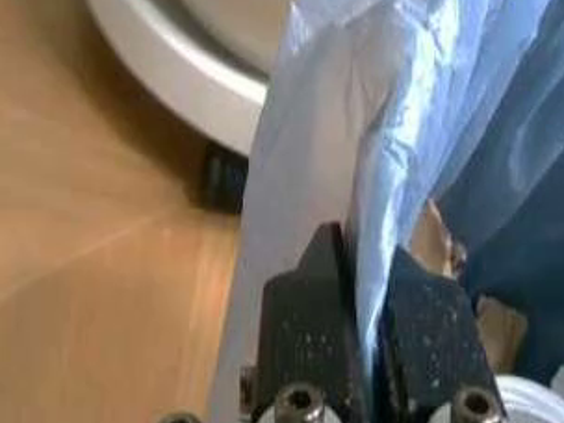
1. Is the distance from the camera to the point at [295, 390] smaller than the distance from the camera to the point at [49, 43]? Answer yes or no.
Yes.
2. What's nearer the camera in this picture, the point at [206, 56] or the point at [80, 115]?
point at [206, 56]
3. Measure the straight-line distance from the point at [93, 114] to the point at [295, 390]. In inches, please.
18.2
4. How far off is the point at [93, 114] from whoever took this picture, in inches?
20.3
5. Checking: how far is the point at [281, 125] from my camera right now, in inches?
5.8
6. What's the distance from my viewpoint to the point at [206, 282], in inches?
18.8
